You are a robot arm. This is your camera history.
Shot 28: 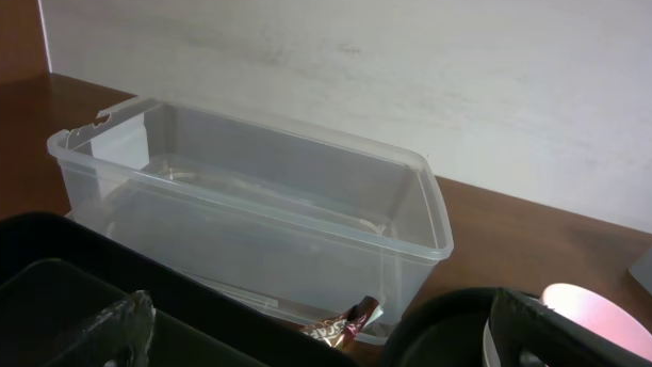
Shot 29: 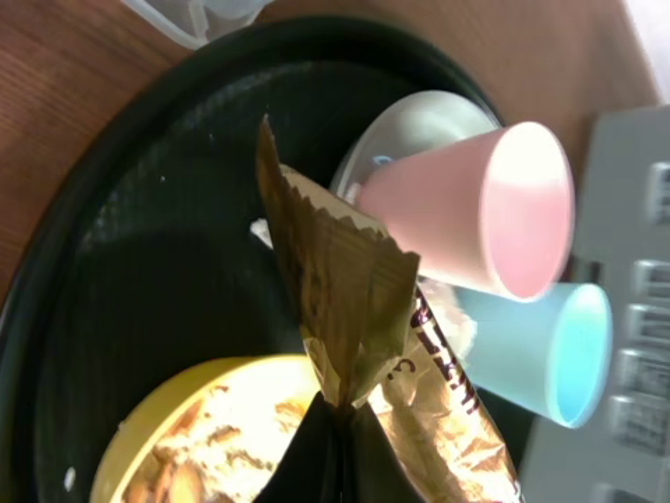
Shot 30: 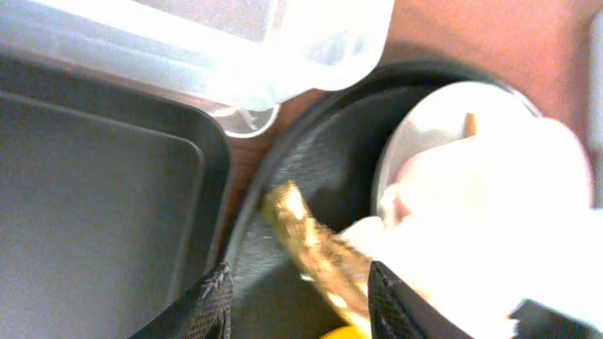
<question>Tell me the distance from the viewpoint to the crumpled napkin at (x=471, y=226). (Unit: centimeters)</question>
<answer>17.4</answer>
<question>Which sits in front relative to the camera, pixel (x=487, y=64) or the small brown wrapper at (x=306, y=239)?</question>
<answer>small brown wrapper at (x=306, y=239)</answer>
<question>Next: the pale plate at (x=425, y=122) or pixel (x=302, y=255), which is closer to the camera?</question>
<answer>pixel (x=302, y=255)</answer>
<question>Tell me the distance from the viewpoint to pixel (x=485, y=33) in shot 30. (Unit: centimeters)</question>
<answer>28.9</answer>
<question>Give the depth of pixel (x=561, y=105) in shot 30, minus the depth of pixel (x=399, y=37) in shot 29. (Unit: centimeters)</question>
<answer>9.8</answer>
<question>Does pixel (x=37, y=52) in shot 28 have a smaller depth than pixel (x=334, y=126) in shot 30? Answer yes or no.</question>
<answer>no</answer>
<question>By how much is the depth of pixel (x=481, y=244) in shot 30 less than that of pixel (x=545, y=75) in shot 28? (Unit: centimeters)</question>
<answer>36.3</answer>
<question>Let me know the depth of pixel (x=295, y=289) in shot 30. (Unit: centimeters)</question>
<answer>20.0</answer>
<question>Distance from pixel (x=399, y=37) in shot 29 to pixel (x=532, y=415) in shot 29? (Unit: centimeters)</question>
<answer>33.3</answer>
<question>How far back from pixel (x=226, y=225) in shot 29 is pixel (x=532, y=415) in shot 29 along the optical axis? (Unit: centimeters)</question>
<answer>19.4</answer>
